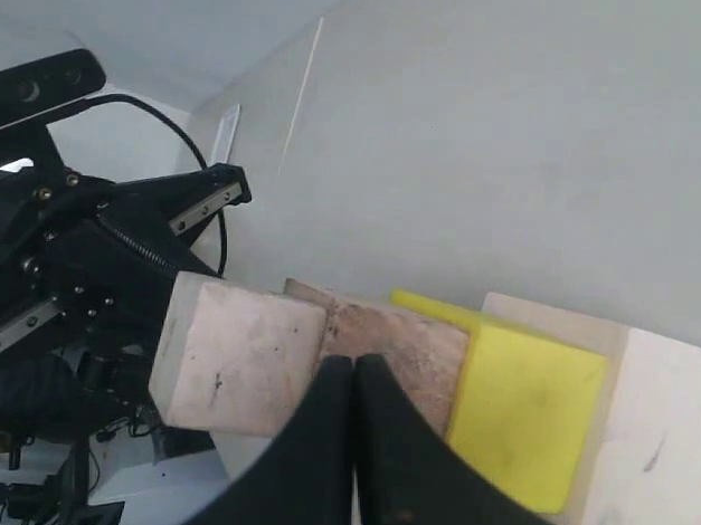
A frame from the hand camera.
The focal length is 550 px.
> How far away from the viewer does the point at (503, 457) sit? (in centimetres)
Estimated at 18.7 centimetres.
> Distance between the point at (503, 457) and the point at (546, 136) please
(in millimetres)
That's roughly 250 millimetres.
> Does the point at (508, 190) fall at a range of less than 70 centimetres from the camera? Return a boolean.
True
